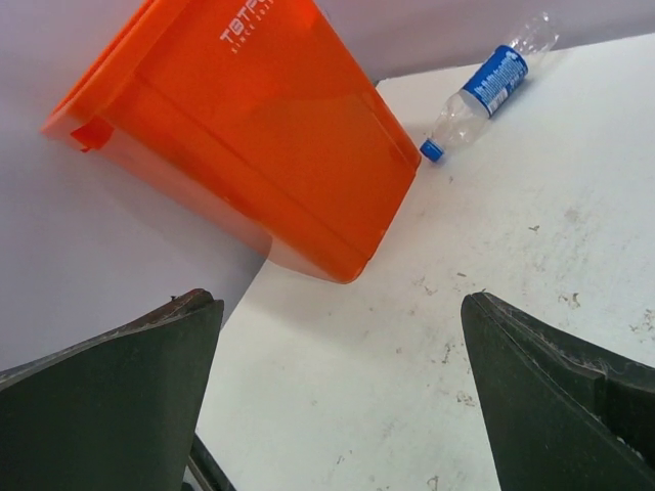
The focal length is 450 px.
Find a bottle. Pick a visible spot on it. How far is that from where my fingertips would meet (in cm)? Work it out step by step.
Where the fingertips would meet: at (339, 299), depth: about 14.9 cm
Bottle: at (471, 106), depth: about 59.1 cm
Forward = object depth - fingertip depth = 59.1 - 14.9 = 44.2 cm
Right of the fingertips: about 16.6 cm
Down from the fingertips: about -20.2 cm
Distance = sqrt(forward^2 + right^2 + down^2) = sqrt(44.2^2 + 16.6^2 + (-20.2)^2) = 51.4 cm
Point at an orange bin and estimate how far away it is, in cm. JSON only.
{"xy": [226, 101], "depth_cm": 43.9}
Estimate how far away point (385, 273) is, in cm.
57.9
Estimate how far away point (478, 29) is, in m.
0.659
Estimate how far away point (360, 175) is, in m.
0.576
